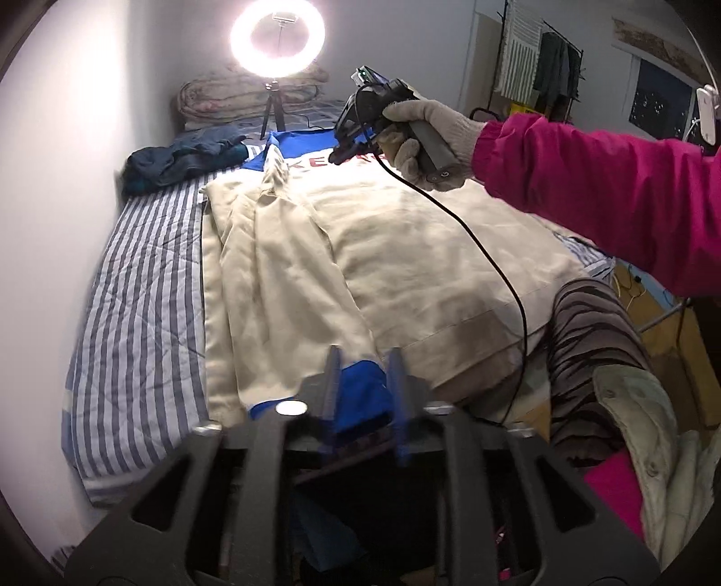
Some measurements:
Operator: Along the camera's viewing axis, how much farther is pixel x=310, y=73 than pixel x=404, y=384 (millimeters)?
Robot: Approx. 955 millimetres
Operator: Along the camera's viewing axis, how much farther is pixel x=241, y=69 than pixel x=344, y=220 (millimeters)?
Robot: Approx. 503 millimetres
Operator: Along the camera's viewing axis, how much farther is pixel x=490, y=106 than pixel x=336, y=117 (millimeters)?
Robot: Approx. 850 millimetres
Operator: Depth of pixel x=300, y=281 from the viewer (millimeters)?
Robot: Approx. 305 millimetres
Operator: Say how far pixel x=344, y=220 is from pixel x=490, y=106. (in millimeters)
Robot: Approx. 2424 millimetres
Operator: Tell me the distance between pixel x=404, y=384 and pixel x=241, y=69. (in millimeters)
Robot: Approx. 1412 millimetres
